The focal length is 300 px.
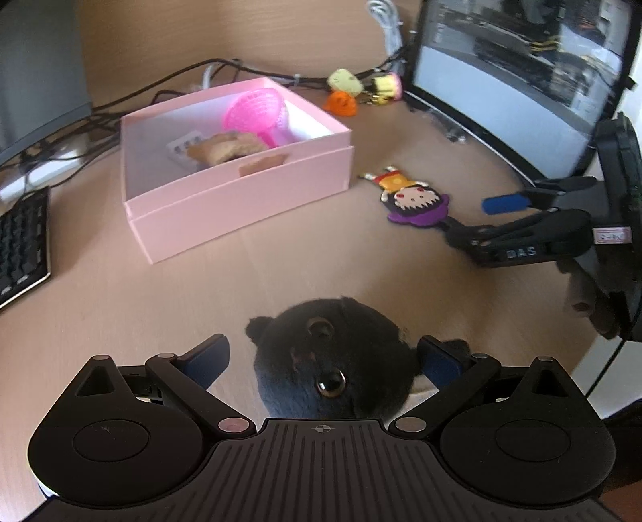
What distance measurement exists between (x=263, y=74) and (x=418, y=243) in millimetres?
344

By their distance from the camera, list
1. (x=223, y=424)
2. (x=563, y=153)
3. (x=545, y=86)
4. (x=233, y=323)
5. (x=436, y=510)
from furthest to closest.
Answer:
(x=545, y=86)
(x=563, y=153)
(x=233, y=323)
(x=223, y=424)
(x=436, y=510)

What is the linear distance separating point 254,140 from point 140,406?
0.277 metres

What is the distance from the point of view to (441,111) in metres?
0.423

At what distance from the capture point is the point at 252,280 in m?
0.224

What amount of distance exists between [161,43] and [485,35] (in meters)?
0.508

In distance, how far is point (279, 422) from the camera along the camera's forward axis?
6.3 centimetres

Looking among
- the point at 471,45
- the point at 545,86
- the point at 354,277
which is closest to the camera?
the point at 354,277

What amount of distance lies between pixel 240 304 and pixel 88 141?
0.398 meters

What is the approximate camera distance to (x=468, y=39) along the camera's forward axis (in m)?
0.409

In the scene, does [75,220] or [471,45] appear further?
[471,45]

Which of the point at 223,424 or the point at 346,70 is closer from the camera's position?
the point at 223,424

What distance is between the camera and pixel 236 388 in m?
0.173

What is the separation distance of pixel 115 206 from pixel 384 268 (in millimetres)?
285

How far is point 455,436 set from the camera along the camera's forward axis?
0.055 m

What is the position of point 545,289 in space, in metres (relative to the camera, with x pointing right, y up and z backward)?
(0.224, -0.024, -0.238)

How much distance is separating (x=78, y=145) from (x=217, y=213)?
32.7 cm

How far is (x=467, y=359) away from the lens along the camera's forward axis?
0.303 feet

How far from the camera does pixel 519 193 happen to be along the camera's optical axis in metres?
0.241

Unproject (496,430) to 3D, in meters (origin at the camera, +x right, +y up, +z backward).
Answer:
(0.041, -0.039, -0.054)

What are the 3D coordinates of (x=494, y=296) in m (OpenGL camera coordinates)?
(0.151, -0.027, -0.230)

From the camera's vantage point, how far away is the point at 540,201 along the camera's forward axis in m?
0.218

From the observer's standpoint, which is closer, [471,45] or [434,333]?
[434,333]
